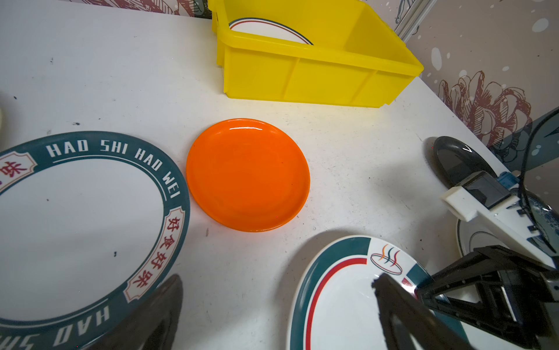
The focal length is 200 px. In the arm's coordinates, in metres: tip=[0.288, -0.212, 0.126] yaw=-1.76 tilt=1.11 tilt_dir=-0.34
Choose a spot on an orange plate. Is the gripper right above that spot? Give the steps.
Orange plate: at (247, 168)
Where the gripper would land: (242, 300)
Gap right in the image ≈ -0.009 m, ignoring height (the point only appears right of the landing spot because of the viewpoint)
Gap up in the image ≈ 0.136 m
Image right, in the arm's axes = (cos(yaw), sin(yaw)) = (cos(-1.76), sin(-1.76)) = (-0.188, -0.982)
Image up, in the arm's axes = (-sin(yaw), cos(yaw)) = (0.982, -0.188)
Move = gap right · image right + gap up · image up = -0.009 · (-0.188, -0.982) + 0.136 · (0.982, -0.188) = (0.135, -0.017) m
Goal = tip + move = (0.288, -0.212) + (0.135, -0.017) = (0.423, -0.229) m
Length of the move = √(0.135² + (-0.017)²) = 0.136 m
Lined up (within 0.02 m)? 0.136 ≥ 0.02, so no
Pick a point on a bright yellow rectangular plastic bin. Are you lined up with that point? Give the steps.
Bright yellow rectangular plastic bin: at (358, 67)
Where the gripper would land: (242, 300)
Gap right in the image ≈ 0.143 m
Gap up in the image ≈ 0.300 m
Image right, in the arm's axes = (cos(yaw), sin(yaw)) = (cos(-1.76), sin(-1.76)) = (-0.188, -0.982)
Image up, in the arm's axes = (-sin(yaw), cos(yaw)) = (0.982, -0.188)
Move = gap right · image right + gap up · image up = 0.143 · (-0.188, -0.982) + 0.300 · (0.982, -0.188) = (0.268, -0.197) m
Goal = tip + move = (0.288, -0.212) + (0.268, -0.197) = (0.556, -0.409) m
Length of the move = √(0.268² + (-0.197)²) = 0.333 m
Lined up (within 0.02 m)? 0.333 ≥ 0.02, so no
